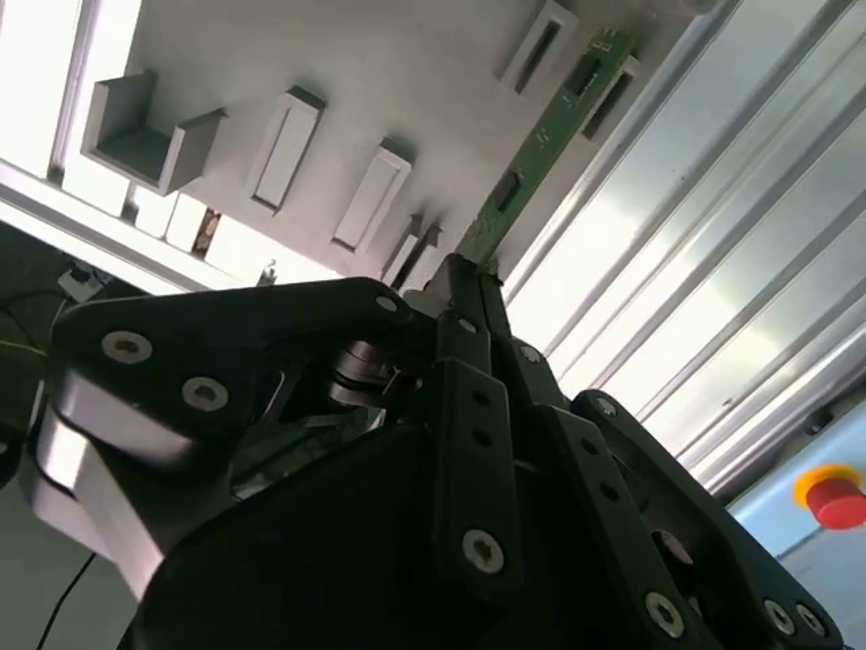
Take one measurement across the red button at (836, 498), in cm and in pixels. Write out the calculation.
Real span ≈ 2.9 cm
Opposite edges: (836, 478), (836, 530)
Apparent span = 530 − 478 = 52 px
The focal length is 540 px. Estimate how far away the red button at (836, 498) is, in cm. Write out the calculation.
Distance = focal length × real span / apparent span = 540 × 2.9 / 52 = 30.1 cm
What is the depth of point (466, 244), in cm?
17.7
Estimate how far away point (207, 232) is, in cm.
29.2
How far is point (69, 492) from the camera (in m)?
0.078
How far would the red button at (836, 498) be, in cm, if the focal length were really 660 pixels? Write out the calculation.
Distance = focal length × real span / apparent span = 660 × 2.9 / 52 = 36.8 cm
